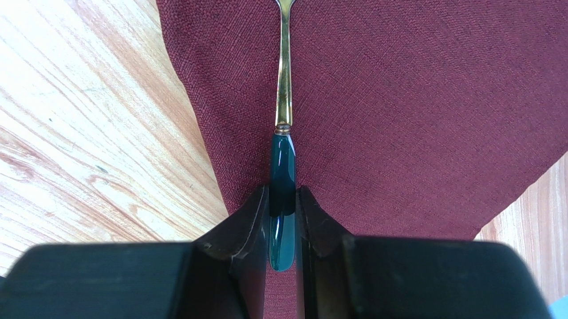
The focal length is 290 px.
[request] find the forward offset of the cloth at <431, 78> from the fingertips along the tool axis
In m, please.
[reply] 0.048 metres
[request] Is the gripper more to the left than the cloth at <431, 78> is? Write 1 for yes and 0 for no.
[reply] 1
